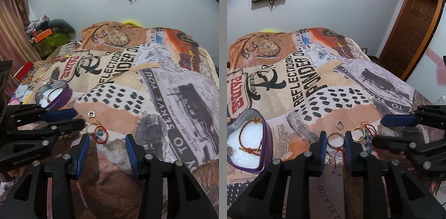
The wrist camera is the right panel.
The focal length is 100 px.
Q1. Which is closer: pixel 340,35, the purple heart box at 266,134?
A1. purple heart box at 266,134

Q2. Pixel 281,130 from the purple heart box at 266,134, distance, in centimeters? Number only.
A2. 3.3

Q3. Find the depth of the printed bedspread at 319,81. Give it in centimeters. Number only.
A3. 19.5

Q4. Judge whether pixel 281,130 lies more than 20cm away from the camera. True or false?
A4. false

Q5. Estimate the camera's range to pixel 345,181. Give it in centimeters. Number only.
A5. 9.0

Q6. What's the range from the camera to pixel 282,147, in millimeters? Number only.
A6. 116

